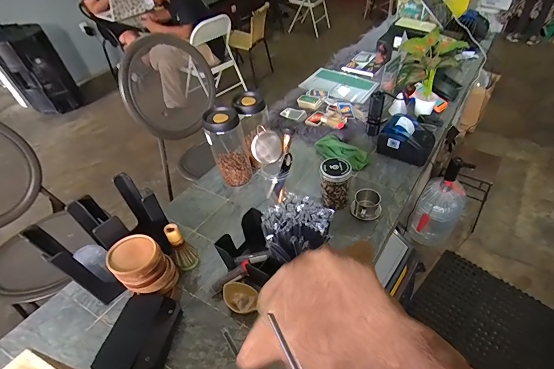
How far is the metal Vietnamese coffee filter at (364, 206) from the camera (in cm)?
90.8
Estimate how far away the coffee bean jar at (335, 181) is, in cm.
90.4
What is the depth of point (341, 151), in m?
1.072
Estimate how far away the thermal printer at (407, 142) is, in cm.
107.8
